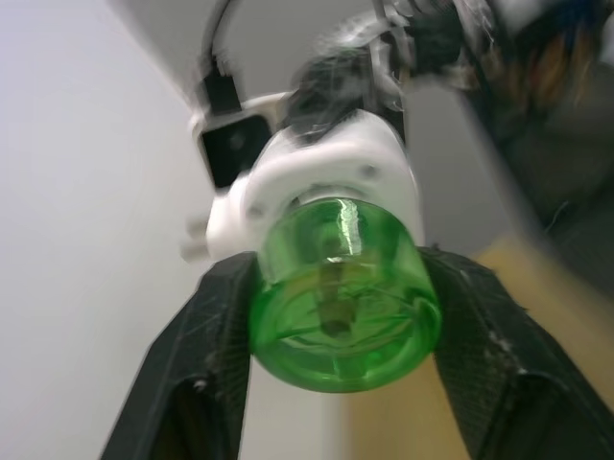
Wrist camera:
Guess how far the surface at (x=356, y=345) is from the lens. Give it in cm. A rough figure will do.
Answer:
The surface at (x=356, y=345) lies at roughly 9 centimetres from the camera.
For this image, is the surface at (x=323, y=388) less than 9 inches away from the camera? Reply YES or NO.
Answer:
YES
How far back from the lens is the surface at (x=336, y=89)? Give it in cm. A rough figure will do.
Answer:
Relative to the camera, the surface at (x=336, y=89) sits at a depth of 13 centimetres.
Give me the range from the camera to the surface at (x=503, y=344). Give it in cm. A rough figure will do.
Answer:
The surface at (x=503, y=344) is at a depth of 6 centimetres.
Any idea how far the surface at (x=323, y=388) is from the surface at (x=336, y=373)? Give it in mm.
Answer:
The vector from the surface at (x=323, y=388) to the surface at (x=336, y=373) has a length of 5 millimetres.
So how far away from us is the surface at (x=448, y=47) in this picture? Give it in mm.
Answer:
Relative to the camera, the surface at (x=448, y=47) sits at a depth of 281 millimetres.
